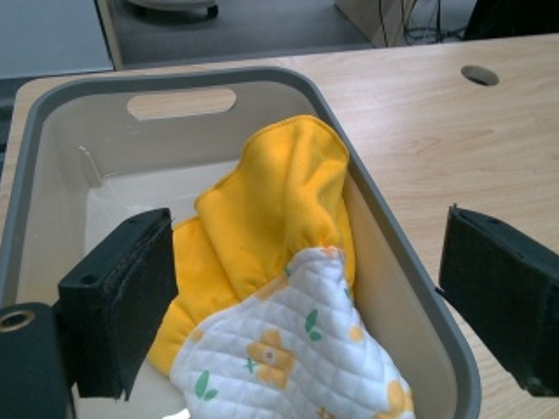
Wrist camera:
### The yellow cloth @ (x=283, y=201) is it farther from camera than point (x=479, y=32)?
no

### Which is farther out, point (x=315, y=60) or point (x=137, y=398)?
point (x=315, y=60)

### Estimate how far point (x=456, y=224) lies from point (x=469, y=46) in the physical scene. Give it in cm.
about 56.3 cm

### What depth would a depth sensor at the camera report for point (x=430, y=93), in cm?
about 45.8 cm

### What is the true 3D distance from point (x=315, y=60) to point (x=479, y=32), in cm?
about 101.5 cm

